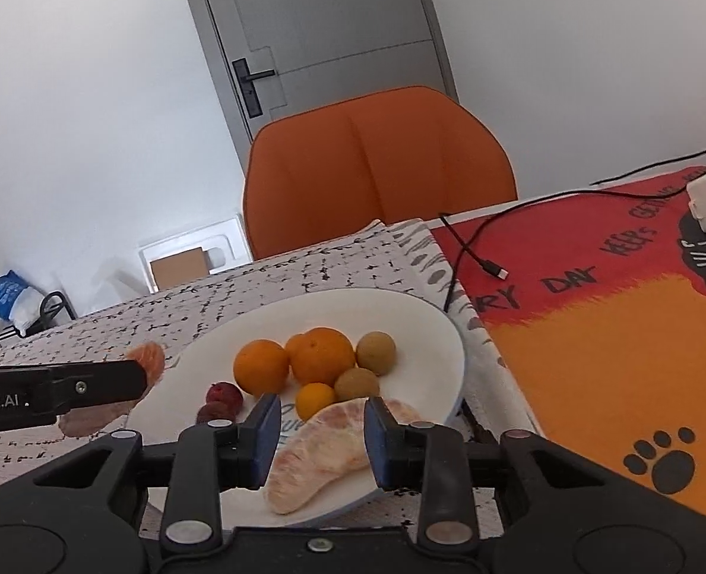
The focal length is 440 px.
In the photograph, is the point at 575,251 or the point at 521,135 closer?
the point at 575,251

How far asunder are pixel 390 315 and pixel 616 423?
16.1 cm

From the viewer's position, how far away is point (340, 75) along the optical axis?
1.547 metres

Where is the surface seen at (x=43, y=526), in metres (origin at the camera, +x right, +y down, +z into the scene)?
(-0.045, 0.035, 0.046)

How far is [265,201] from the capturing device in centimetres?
70.6

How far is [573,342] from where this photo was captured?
0.272 m

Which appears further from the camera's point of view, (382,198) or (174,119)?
(174,119)

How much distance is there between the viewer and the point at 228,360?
308mm

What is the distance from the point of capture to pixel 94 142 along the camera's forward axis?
1.523m

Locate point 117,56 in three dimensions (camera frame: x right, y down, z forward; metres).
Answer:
(-0.909, -0.923, 1.394)

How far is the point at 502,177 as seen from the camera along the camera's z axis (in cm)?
72.9

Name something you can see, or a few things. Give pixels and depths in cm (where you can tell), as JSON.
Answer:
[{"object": "peeled grapefruit wedge", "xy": [326, 456], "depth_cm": 20.7}, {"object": "red-orange mat", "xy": [605, 334], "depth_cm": 26.9}, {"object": "black cable", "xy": [490, 268]}, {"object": "plate", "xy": [433, 322], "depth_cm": 26.5}]

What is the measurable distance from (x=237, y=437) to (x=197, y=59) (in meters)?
1.726

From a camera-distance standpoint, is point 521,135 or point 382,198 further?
point 521,135

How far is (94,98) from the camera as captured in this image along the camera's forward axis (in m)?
1.447

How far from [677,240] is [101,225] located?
192.7 centimetres

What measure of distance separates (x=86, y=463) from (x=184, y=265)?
1770 mm

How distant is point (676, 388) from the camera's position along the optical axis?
205 mm
